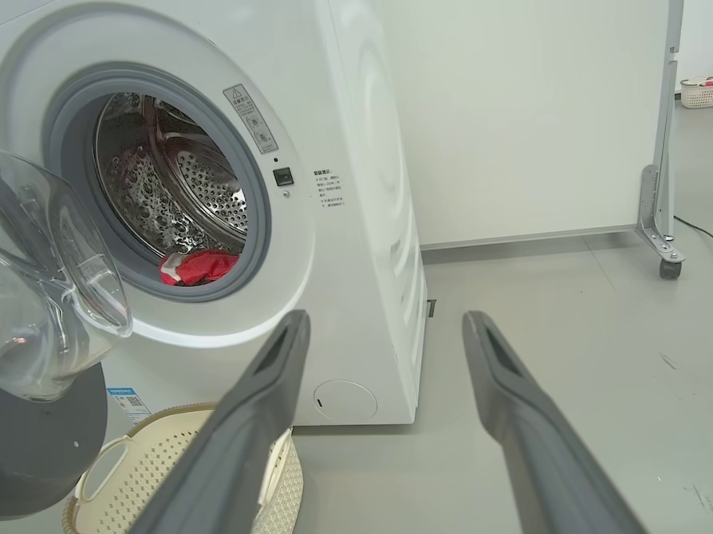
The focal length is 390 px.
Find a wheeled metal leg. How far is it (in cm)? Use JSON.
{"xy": [670, 268], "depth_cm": 84.3}
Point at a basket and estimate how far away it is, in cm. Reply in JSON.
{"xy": [100, 515], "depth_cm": 49.8}
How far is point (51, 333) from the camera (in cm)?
33.2
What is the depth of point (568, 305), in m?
0.858
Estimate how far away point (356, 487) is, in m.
0.579
